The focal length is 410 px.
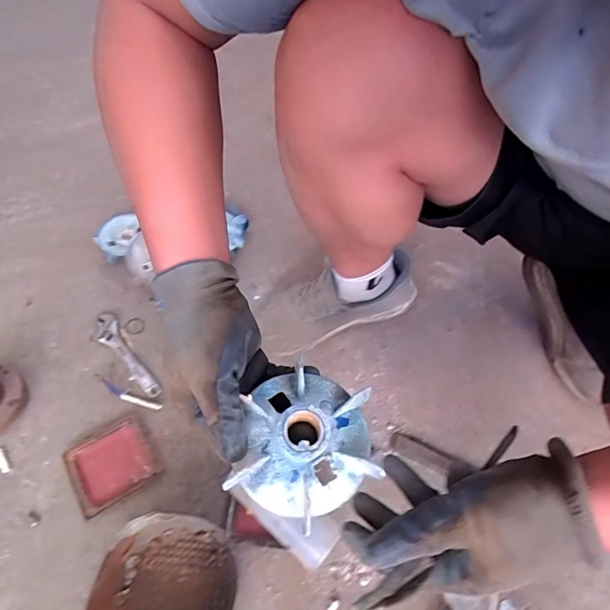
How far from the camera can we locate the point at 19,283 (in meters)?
0.814

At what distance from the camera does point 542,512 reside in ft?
0.850

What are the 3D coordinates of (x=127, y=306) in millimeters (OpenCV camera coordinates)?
(-348, 2, 807)

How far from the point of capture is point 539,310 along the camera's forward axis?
766mm

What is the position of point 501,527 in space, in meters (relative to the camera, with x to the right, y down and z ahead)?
(0.126, 0.142, 0.263)

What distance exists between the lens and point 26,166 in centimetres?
102.1

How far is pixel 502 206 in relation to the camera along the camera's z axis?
452 millimetres

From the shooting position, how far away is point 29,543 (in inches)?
22.75

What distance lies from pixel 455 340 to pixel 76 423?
0.677 meters

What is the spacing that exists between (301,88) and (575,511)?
0.325 meters

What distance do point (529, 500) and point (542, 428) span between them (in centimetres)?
50.8

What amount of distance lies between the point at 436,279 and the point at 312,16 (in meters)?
0.669

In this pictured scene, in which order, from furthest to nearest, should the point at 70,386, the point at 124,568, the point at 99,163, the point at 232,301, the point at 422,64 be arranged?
the point at 99,163
the point at 70,386
the point at 124,568
the point at 232,301
the point at 422,64

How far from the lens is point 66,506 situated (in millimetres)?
604

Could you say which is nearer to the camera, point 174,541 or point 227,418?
point 227,418

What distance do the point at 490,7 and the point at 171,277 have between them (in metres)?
0.260

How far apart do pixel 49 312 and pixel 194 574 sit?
0.532 m

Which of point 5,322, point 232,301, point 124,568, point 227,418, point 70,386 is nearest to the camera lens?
point 227,418

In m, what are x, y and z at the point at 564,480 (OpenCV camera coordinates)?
(0.169, 0.114, 0.268)

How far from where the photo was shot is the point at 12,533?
1.927 ft

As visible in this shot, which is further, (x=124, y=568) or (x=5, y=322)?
(x=5, y=322)

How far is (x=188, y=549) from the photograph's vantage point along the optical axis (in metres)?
0.580
